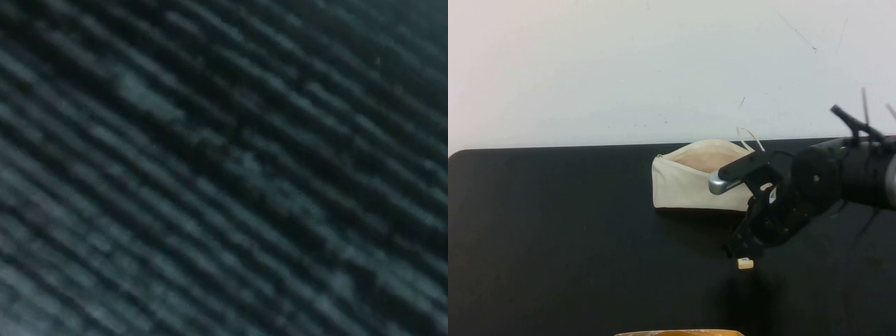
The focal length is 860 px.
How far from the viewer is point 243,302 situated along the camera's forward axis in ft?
0.55

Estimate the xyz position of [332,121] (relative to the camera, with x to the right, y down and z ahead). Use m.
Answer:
(0.021, -0.009, 0.167)

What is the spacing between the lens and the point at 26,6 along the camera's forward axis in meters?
0.18

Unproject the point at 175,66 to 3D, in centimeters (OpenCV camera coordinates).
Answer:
(-1.0, -2.0, 17.3)

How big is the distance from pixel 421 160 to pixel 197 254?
0.156 ft

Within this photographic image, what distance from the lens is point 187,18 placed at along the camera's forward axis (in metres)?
0.17

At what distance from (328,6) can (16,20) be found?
0.203ft

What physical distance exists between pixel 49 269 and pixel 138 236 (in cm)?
1.9

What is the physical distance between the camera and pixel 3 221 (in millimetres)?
176

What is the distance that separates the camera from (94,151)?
0.17 metres

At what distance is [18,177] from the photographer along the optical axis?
176 mm

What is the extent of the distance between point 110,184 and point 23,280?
0.99 inches

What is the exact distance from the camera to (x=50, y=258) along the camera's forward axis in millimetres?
174

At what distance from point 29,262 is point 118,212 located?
20mm

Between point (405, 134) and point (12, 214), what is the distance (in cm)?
7.9

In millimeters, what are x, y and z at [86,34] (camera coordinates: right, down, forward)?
(-27, -26, 176)

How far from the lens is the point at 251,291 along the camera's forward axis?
0.549 feet

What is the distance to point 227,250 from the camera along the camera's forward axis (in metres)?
0.17
